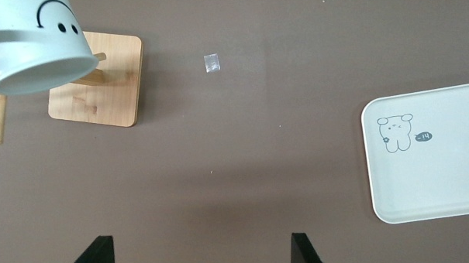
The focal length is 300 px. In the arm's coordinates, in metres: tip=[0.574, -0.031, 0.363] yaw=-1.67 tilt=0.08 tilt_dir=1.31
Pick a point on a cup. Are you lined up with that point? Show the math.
Cup: pixel (32, 39)
Spot straight below the gripper: (233, 146)
Offset right in the picture ~ -0.142 m
Offset up in the picture ~ 0.129 m
Picture right, in the arm's axes = (cos(yaw), sin(yaw)) = (cos(-1.67), sin(-1.67)) = (-0.099, -0.995)
Picture up, in the arm's axes = (-sin(yaw), cos(yaw)) = (0.995, -0.099)
Move = offset right * picture right + offset up * picture up = -0.142 * (-0.099, -0.995) + 0.129 * (0.995, -0.099) = (0.142, 0.129) m
New position = tip + move = (0.574, -0.031) + (0.142, 0.129) = (0.716, 0.098) m
Distance to move = sqrt(0.142**2 + 0.129**2) = 0.192 m
Lined up (within 0.02 m)? 0.192 >= 0.02, so no
